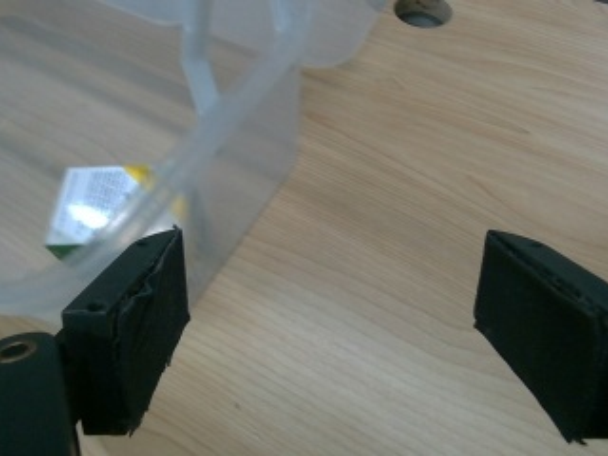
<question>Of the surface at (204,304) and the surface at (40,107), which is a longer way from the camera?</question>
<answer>the surface at (40,107)</answer>
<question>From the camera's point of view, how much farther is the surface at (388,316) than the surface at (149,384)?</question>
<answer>5.6 inches</answer>
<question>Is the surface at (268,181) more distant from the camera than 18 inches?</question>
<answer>nope</answer>
